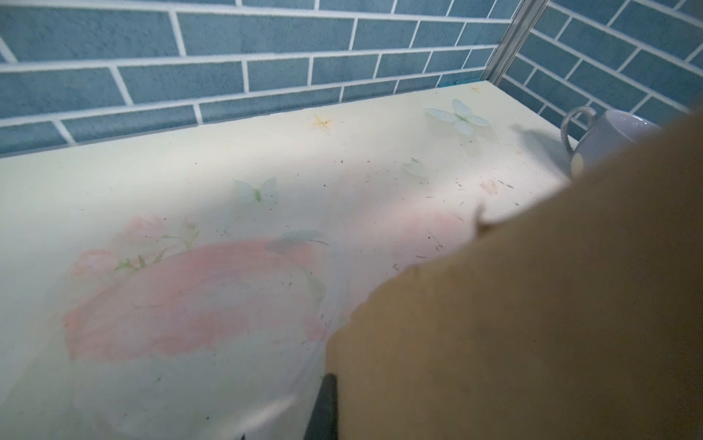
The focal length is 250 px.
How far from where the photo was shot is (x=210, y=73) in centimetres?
28.3

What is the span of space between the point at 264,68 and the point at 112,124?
178 millimetres

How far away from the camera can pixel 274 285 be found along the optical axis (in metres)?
0.20

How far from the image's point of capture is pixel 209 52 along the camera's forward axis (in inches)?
10.63

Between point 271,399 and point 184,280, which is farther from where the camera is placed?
point 184,280

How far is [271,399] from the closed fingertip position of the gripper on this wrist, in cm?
8.5

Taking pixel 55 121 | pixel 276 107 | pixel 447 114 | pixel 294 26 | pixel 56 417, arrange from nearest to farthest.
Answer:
pixel 56 417 → pixel 55 121 → pixel 294 26 → pixel 276 107 → pixel 447 114

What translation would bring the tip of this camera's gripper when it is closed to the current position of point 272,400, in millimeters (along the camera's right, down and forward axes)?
(-42, 42, 59)

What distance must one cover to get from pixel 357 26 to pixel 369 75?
0.253 feet

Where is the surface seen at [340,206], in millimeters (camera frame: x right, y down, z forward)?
(-2, -32, 255)

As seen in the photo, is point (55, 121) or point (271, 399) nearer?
point (271, 399)

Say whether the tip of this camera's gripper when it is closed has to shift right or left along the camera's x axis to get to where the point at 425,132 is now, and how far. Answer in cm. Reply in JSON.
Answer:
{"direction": "right", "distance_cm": 12.8}

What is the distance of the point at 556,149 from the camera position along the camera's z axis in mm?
430

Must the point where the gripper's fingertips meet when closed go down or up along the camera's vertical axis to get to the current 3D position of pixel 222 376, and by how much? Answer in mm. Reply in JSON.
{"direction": "down", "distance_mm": 29}

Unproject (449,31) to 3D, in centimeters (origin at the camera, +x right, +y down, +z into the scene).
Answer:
(19.3, -34.8, 44.1)

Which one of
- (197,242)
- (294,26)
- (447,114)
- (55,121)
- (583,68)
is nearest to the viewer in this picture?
(197,242)

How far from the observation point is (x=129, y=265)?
182mm

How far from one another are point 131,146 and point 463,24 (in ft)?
1.81

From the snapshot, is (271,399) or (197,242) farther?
(197,242)

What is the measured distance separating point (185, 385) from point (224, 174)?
0.18 m

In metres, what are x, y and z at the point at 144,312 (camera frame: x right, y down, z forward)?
(-0.133, 0.046, 0.167)

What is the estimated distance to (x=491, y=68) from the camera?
58.2 centimetres

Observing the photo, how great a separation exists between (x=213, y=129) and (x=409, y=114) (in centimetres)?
28.7

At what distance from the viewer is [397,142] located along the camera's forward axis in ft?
1.12

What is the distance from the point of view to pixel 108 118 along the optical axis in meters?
0.26

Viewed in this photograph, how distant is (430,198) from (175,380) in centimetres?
27.8

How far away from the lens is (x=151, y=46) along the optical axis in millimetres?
241
